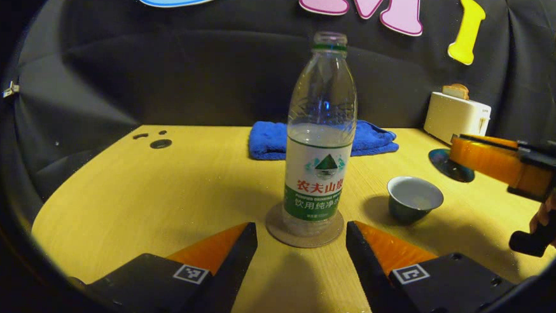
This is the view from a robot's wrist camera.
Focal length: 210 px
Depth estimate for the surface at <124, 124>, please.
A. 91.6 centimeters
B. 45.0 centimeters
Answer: B. 45.0 centimeters
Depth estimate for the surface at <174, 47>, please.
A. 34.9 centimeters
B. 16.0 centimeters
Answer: A. 34.9 centimeters
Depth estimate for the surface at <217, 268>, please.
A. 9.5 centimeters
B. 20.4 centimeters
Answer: A. 9.5 centimeters
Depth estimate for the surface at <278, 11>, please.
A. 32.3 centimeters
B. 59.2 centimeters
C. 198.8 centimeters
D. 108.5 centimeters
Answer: A. 32.3 centimeters
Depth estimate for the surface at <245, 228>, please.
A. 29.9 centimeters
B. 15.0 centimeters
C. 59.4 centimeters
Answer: B. 15.0 centimeters
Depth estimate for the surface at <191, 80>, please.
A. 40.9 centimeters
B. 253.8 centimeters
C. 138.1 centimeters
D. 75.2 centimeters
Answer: A. 40.9 centimeters
